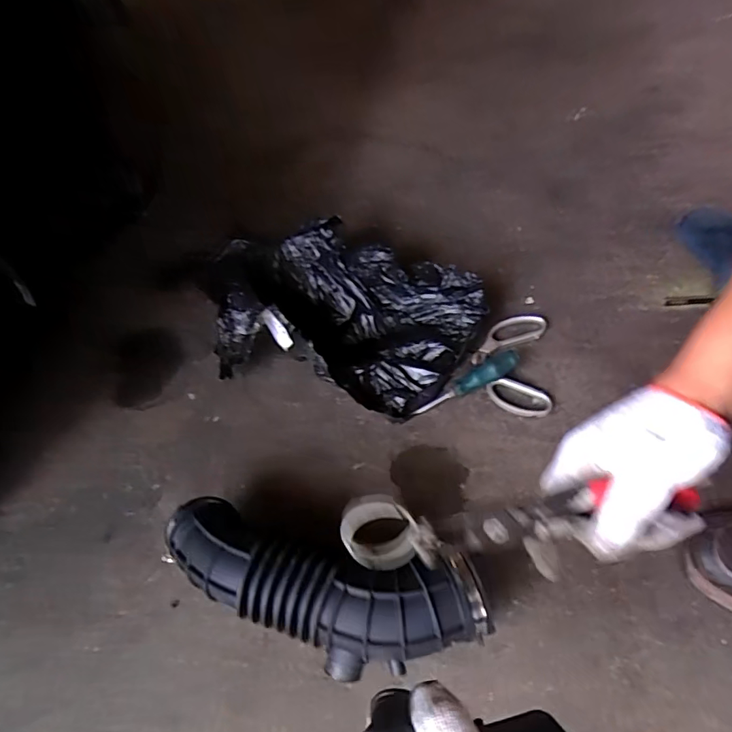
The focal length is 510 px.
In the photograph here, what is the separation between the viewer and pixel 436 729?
9.21 inches

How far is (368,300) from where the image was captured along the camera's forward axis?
77.2cm

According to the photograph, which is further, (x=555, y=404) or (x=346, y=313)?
(x=346, y=313)

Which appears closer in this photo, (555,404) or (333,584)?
(333,584)

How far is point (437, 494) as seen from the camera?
0.59m

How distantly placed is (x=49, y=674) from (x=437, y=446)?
0.49 meters

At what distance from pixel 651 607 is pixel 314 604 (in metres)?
0.35

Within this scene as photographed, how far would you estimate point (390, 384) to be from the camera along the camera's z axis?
0.69m

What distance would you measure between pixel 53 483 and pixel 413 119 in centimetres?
109.3

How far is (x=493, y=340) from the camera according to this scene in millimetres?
715

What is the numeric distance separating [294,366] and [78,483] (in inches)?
12.35

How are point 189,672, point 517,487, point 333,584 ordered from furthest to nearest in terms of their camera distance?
point 517,487 > point 189,672 > point 333,584

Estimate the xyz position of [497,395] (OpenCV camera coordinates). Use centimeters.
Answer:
(17.8, 4.1, 66.7)

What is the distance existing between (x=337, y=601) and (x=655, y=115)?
1204 millimetres

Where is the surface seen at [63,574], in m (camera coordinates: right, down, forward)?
(-0.348, 0.245, 0.610)

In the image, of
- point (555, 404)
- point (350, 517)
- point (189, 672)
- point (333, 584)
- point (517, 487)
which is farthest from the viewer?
point (555, 404)

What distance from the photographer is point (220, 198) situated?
1004mm

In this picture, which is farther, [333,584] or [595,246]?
[595,246]

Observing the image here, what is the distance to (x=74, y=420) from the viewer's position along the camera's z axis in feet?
2.45

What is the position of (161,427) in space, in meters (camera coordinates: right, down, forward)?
(-0.276, 0.088, 0.723)

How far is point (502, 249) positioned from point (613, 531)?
63.4 centimetres

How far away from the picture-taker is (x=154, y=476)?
677 millimetres

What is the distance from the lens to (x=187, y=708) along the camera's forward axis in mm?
502
